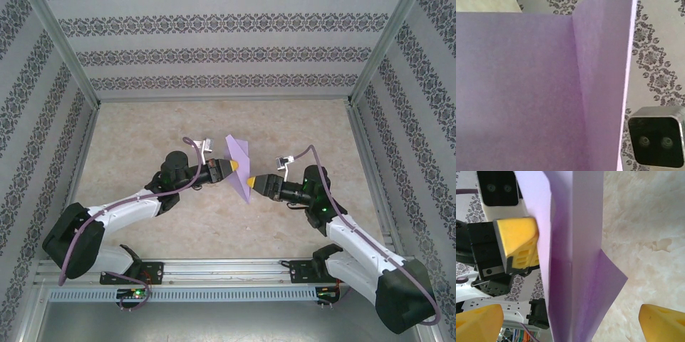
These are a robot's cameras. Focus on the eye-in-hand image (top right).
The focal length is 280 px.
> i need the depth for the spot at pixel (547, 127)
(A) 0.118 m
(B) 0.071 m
(A)
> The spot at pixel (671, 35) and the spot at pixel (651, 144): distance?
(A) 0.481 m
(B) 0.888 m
(A)
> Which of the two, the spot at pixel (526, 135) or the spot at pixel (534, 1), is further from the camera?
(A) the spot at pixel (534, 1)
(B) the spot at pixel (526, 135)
(A)
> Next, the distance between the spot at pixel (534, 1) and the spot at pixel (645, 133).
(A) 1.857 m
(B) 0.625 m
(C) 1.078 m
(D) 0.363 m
(B)
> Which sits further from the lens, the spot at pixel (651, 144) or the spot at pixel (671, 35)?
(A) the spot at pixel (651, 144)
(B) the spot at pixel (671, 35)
(B)
